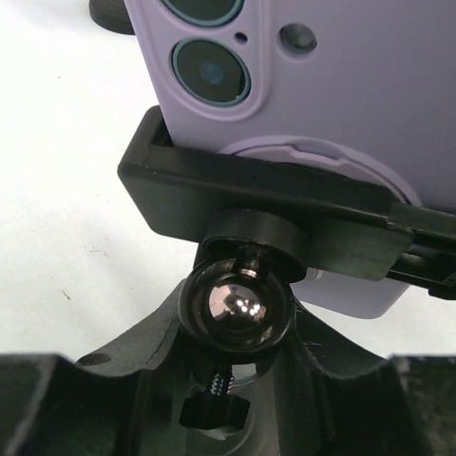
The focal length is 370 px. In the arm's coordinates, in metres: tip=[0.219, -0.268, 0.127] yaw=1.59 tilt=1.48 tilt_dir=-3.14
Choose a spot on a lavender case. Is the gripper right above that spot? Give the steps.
Lavender case: pixel (408, 95)
Going straight down, the gripper lands at: (234, 275)
Error right in the image: about 0.023 m
Error up in the image: about -0.009 m (measured parallel to the ground, though from here the point appears above the landing spot)
Image right, in the arm's axes = (cos(yaw), sin(yaw)) = (cos(1.59), sin(1.59)) = (-0.019, 1.000)
Image up, in the arm's axes = (-sin(yaw), cos(yaw)) = (-1.000, -0.019)
Move = error right * image right + error up * image up = 0.023 * (-0.019, 1.000) + (-0.009) * (-1.000, -0.019) = (0.009, 0.023) m
Target = tip + move = (0.219, -0.268) + (0.009, 0.023) = (0.228, -0.245) m
Length of the move = sqrt(0.009^2 + 0.023^2) = 0.025 m
Lined up (within 0.02 m)? 0.025 >= 0.02, so no
